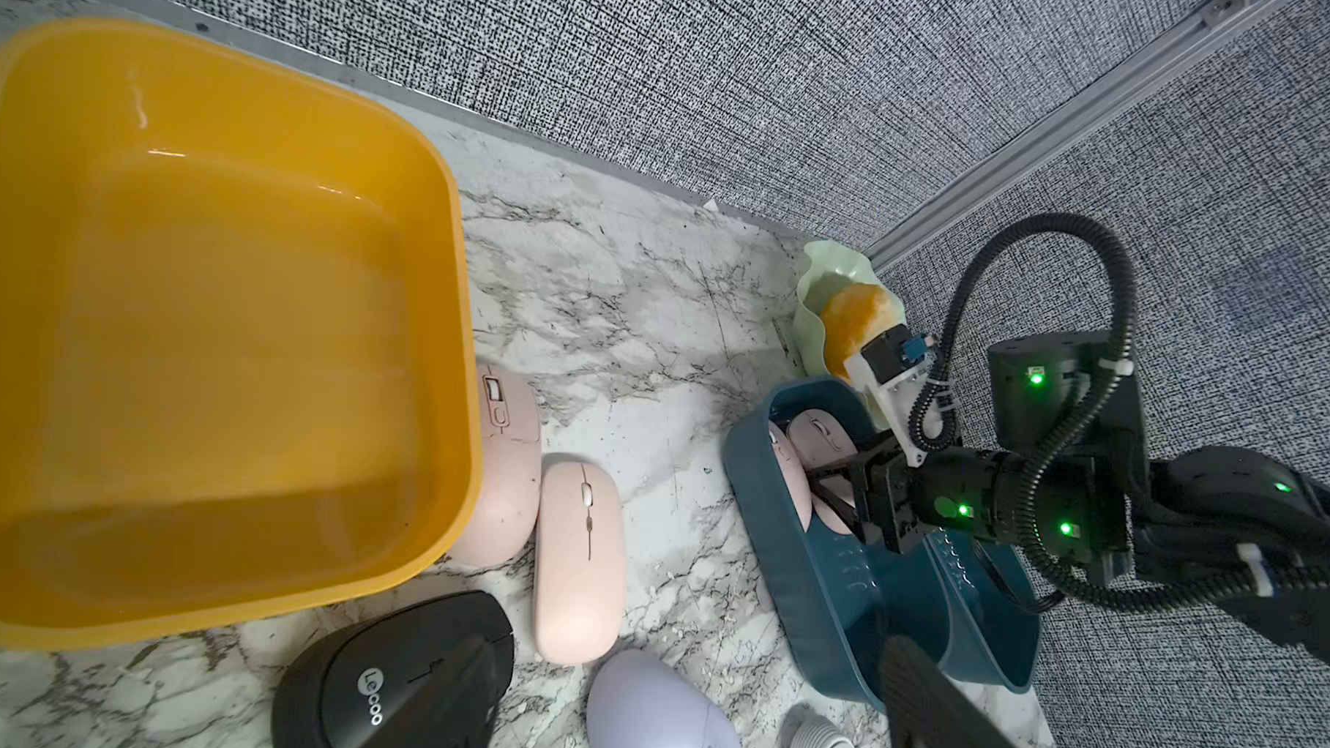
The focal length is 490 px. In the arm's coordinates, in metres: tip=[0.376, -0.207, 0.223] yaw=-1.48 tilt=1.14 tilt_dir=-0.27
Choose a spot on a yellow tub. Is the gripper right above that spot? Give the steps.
Yellow tub: at (221, 459)
Going straight down, the gripper lands at: (416, 686)
Offset right in the image ≈ -0.103 m
Offset up in the image ≈ 0.081 m
Image right, in the arm's axes = (cos(yaw), sin(yaw)) = (cos(-1.48), sin(-1.48)) = (0.091, -0.996)
Image up, in the arm's axes = (-sin(yaw), cos(yaw)) = (0.996, 0.091)
Move = offset right * image right + offset up * image up = -0.103 * (0.091, -0.996) + 0.081 * (0.996, 0.091) = (0.071, 0.110) m
Target = tip + move = (0.376, -0.207) + (0.071, 0.110) = (0.447, -0.097) m
Length of the move = sqrt(0.071^2 + 0.110^2) = 0.131 m
Lined up (within 0.02 m)? 0.131 >= 0.02, so no
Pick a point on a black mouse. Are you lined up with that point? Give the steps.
Black mouse: at (358, 672)
Going straight down, the gripper lands at: (416, 686)
Offset right in the image ≈ -0.030 m
Offset up in the image ≈ 0.003 m
Image right, in the arm's axes = (cos(yaw), sin(yaw)) = (cos(-1.48), sin(-1.48)) = (0.091, -0.996)
Image up, in the arm's axes = (-sin(yaw), cos(yaw)) = (0.996, 0.091)
Move = offset right * image right + offset up * image up = -0.030 * (0.091, -0.996) + 0.003 * (0.996, 0.091) = (0.000, 0.030) m
Target = tip + move = (0.376, -0.207) + (0.000, 0.030) = (0.376, -0.177) m
Length of the move = sqrt(0.000^2 + 0.030^2) = 0.030 m
Lined up (within 0.02 m)? 0.030 >= 0.02, so no
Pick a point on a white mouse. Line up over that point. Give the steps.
White mouse: at (787, 456)
Going straight down, the gripper lands at: (416, 686)
Offset right in the image ≈ 0.220 m
Offset up in the image ≈ 0.148 m
Image right, in the arm's axes = (cos(yaw), sin(yaw)) = (cos(-1.48), sin(-1.48)) = (0.091, -0.996)
Image up, in the arm's axes = (-sin(yaw), cos(yaw)) = (0.996, 0.091)
Move = offset right * image right + offset up * image up = 0.220 * (0.091, -0.996) + 0.148 * (0.996, 0.091) = (0.167, -0.206) m
Target = tip + move = (0.376, -0.207) + (0.167, -0.206) = (0.543, -0.413) m
Length of the move = sqrt(0.167^2 + (-0.206)^2) = 0.265 m
Lined up already (within 0.02 m)? 0.265 >= 0.02, so no
